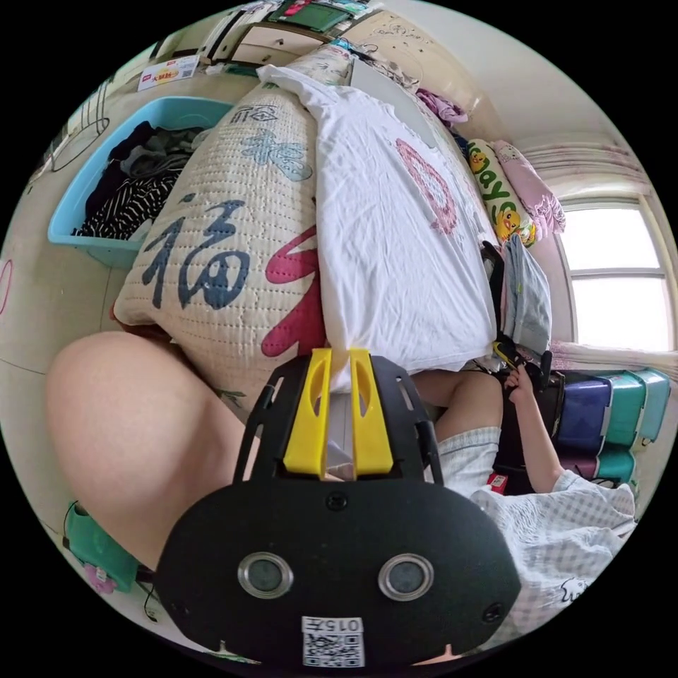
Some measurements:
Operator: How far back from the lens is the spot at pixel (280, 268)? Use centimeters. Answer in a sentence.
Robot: Relative to the camera, the spot at pixel (280, 268) sits at a depth of 17.0 cm.
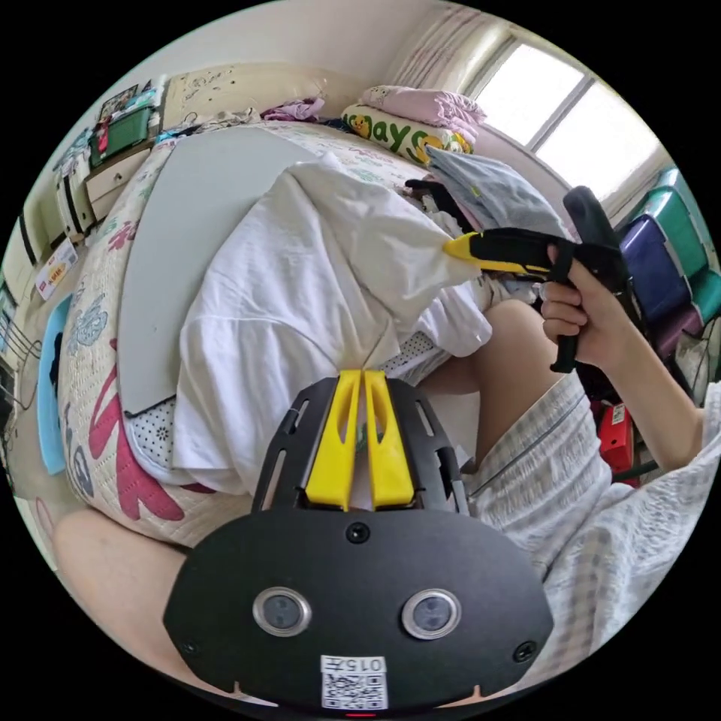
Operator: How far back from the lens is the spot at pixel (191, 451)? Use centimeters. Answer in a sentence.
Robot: Relative to the camera, the spot at pixel (191, 451) sits at a depth of 12.5 cm.
